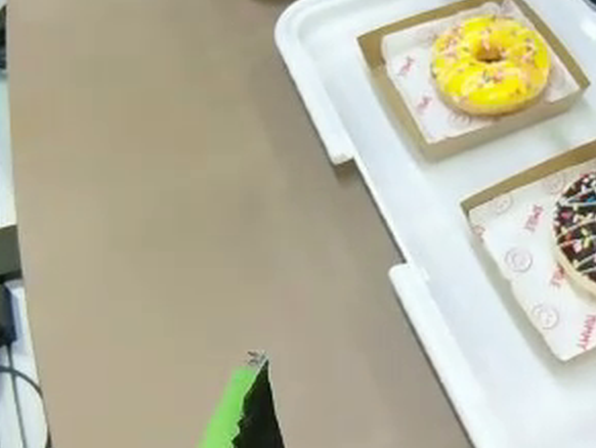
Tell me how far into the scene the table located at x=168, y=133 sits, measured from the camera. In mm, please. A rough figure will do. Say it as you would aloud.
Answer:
Six hundred one millimetres
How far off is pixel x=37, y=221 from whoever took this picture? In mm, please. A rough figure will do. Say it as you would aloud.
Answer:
Five hundred eighty-two millimetres
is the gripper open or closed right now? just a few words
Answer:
can't tell for sure
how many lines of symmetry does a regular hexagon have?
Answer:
a regular hexagon has six lines of symmetry.
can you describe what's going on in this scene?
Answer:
a brownish tabletop fills much of the view, with a white tray on the right holding two donuts in shallow boxes lined with printed paper. one donut has yellow icing with sprinkles and the other, partly cut off, is dark with sprinkles and light drizzle. a green and black pointed piece pokes in from the bottom edge.
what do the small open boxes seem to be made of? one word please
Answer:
cardboard
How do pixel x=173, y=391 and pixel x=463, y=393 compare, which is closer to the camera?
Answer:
Pixel x=463, y=393
